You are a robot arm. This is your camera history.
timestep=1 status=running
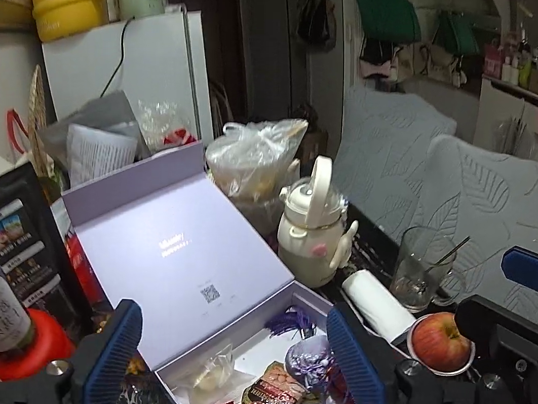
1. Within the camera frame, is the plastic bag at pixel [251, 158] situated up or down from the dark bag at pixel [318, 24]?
down
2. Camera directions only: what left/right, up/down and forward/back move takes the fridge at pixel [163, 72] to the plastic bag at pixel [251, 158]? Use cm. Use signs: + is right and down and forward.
(24.6, 37.3, -40.3)
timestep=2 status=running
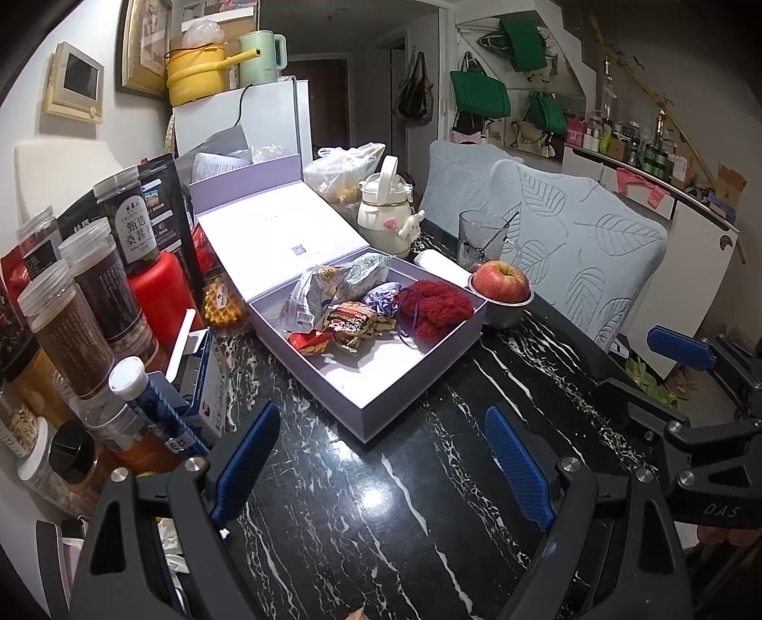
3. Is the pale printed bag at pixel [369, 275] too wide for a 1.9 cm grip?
Yep
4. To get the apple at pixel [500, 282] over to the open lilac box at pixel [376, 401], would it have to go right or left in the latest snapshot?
left
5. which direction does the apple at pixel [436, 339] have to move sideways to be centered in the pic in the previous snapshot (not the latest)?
left
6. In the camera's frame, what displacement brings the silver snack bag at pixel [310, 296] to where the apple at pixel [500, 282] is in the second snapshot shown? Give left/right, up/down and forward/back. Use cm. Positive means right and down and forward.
(24.1, -2.1, 0.9)
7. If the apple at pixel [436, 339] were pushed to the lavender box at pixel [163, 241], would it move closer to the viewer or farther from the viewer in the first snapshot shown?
farther
